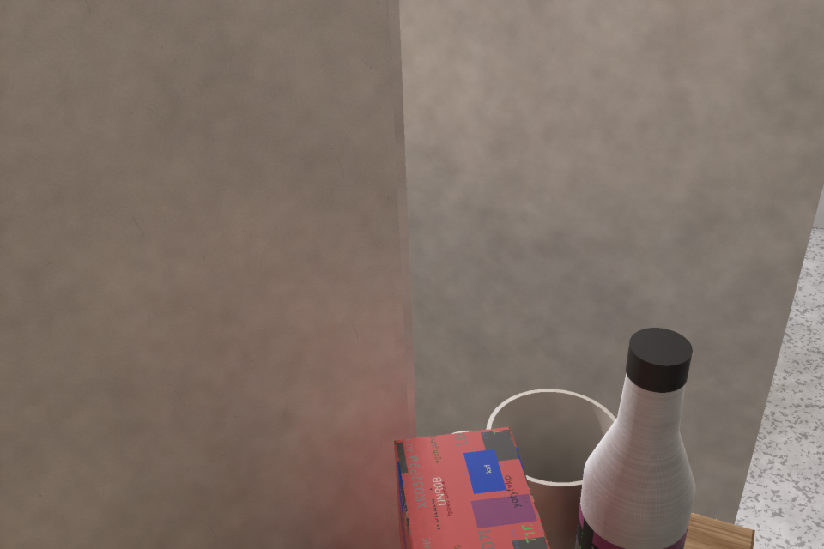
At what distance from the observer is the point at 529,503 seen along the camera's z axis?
1.256 feet

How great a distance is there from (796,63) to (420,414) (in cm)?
62.3

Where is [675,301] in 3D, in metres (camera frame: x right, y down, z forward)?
(0.270, 0.028, 0.876)

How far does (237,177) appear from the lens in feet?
1.161

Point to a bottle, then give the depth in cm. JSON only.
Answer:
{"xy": [642, 455], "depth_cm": 43.6}

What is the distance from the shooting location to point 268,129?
0.351m

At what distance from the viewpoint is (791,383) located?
1.898m

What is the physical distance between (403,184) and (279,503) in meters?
0.186

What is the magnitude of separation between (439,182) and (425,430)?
0.372 meters

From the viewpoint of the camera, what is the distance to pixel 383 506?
0.507 m

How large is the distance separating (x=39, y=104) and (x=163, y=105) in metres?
0.044

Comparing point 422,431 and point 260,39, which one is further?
point 422,431

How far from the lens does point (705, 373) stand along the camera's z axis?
0.907 meters

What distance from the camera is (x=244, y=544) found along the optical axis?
45.8 cm

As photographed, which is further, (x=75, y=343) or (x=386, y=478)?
(x=386, y=478)

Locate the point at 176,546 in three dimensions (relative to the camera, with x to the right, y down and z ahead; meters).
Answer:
(-0.120, 0.138, 0.433)

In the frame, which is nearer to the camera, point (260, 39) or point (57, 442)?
point (260, 39)

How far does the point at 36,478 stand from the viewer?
369mm
